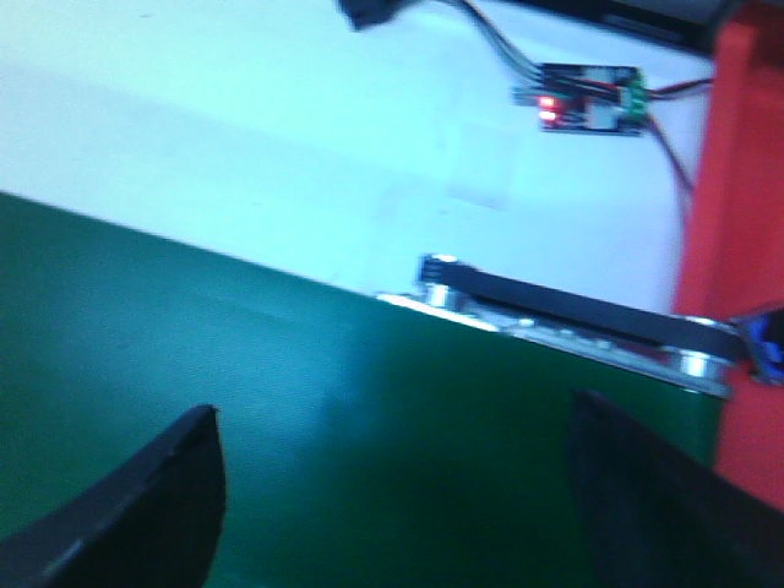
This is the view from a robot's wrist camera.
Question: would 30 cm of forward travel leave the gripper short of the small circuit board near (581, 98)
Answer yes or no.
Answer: no

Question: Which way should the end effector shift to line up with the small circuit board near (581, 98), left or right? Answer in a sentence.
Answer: Compared with the jaws, the small circuit board near (581, 98) is off to the right.

